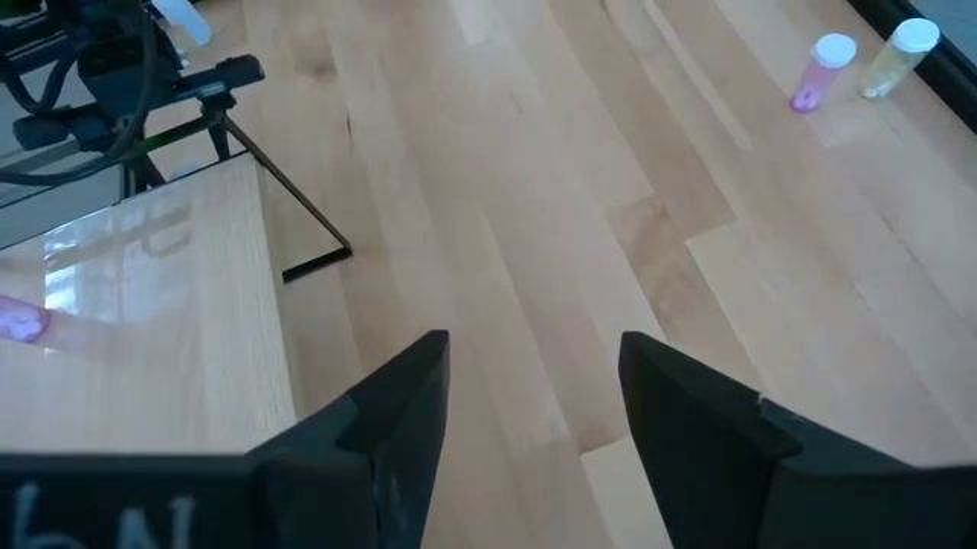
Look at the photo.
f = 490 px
Prompt: How much lateral travel brings the tool tip in line with the small white bottle at column 913, row 38?
[A] 30.5 cm right
[B] 30.5 cm left
Response: [A]

Prompt: On the wrist camera, does the arm need to shift up or down to be pointed dead at the small white bottle at column 913, row 38?
[A] down
[B] up
Response: [B]

Prompt: Tell me whether the pink bottle at column 835, row 48 is above or below the gripper axis in the wrist view, and how far.
[A] 8.5 cm down
[B] 8.5 cm up
Response: [B]

